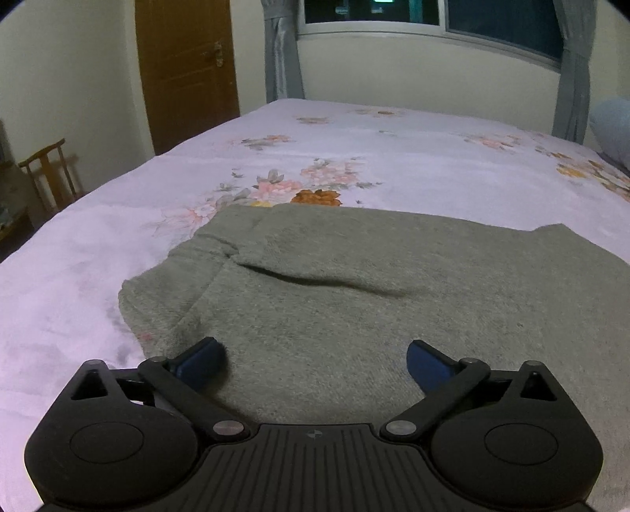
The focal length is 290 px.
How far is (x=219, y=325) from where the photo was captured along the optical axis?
5.79 inches

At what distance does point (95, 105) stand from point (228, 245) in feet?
6.681

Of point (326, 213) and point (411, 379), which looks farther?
point (326, 213)

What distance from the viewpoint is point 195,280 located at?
16.4 centimetres

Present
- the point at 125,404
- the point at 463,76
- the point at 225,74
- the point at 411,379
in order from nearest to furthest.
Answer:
1. the point at 125,404
2. the point at 411,379
3. the point at 463,76
4. the point at 225,74

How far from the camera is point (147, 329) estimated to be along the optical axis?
136mm

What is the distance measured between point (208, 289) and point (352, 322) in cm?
8.3

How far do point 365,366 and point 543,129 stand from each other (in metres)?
1.878

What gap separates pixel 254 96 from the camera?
150.4 centimetres

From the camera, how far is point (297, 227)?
0.205 m

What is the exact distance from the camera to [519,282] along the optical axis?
0.173 meters

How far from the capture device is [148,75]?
1489 millimetres

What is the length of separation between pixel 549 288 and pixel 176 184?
0.462 m

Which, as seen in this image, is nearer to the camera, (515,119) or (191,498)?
(191,498)

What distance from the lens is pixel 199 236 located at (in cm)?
19.7

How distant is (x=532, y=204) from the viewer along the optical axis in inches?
11.47

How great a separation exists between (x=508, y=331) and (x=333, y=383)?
0.106 m

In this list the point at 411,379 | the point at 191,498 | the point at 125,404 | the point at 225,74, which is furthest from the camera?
the point at 225,74

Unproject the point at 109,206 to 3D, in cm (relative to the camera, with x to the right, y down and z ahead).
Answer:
(-30.0, -9.6, 34.3)

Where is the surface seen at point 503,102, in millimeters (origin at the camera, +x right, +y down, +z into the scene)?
(1030, -940, 1176)

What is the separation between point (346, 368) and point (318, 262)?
6.7cm

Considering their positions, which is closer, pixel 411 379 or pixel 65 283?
pixel 411 379

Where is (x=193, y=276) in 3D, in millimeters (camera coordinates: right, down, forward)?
(-74, 2, 167)
